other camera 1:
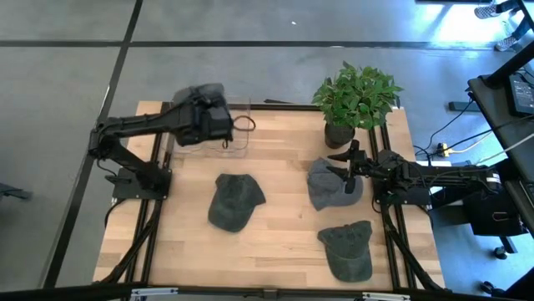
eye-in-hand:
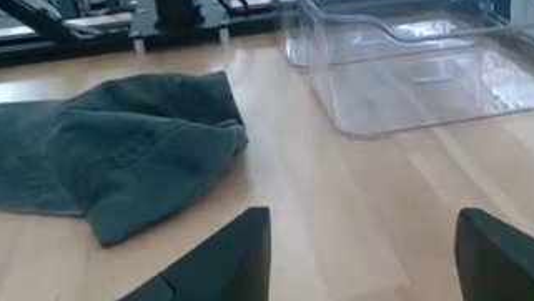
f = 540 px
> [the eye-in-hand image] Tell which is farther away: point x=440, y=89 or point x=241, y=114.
That's point x=241, y=114.
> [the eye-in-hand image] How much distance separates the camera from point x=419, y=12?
About 642 millimeters from the camera.
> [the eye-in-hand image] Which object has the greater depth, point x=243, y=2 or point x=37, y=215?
That's point x=243, y=2.
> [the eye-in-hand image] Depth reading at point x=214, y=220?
378 millimeters from the camera.
